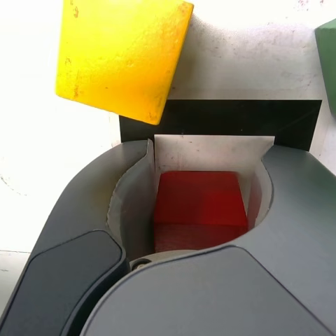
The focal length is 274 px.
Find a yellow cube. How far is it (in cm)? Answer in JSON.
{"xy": [122, 53], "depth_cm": 9.0}
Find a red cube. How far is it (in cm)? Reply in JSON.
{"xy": [201, 200], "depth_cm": 12.8}
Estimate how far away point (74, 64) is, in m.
0.093
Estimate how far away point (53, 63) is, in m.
0.133
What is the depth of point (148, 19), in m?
0.084
